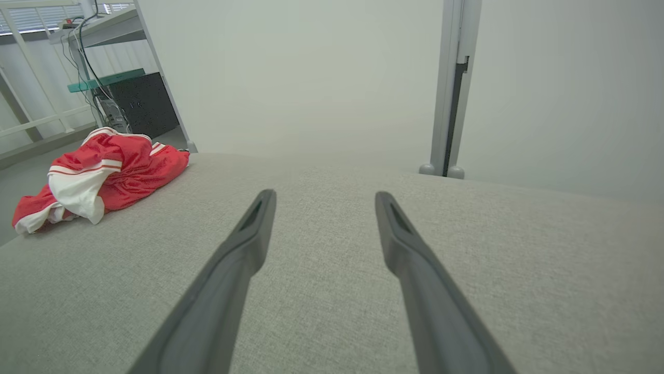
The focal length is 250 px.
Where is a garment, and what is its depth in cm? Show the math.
Position in the image: (98, 176)
Edge pixels: (78, 148), (112, 211)
Size in the image = sqrt((112 - 78)**2 + (211 - 148)**2) = 72 px
Actual size ~ 10.9 cm
Depth = focal length * actual size / size in the image = 250 * 10.9 / 72 = 37.8 cm
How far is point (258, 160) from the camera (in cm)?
52.8
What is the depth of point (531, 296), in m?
0.199
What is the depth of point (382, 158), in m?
0.731
